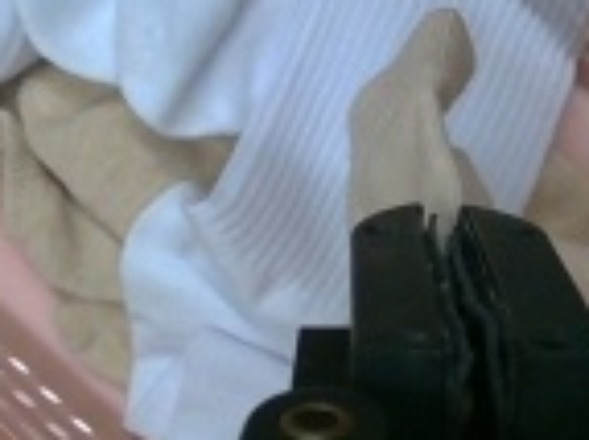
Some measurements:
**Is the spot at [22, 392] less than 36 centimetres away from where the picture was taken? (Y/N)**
Y.

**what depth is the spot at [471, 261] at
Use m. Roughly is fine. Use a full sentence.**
From the viewpoint of this photo, the spot at [471, 261] is 0.10 metres away.

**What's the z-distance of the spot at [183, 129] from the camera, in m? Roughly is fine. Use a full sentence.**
From where the picture was taken, the spot at [183, 129] is about 0.21 metres away.

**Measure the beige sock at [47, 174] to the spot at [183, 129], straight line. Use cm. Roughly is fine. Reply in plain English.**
Straight-line distance, the beige sock at [47, 174] to the spot at [183, 129]: 4 centimetres.

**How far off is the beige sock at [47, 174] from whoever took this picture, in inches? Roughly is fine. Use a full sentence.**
Along the camera's viewing axis, the beige sock at [47, 174] is 9 inches out.

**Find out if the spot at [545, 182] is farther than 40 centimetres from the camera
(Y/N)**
N.

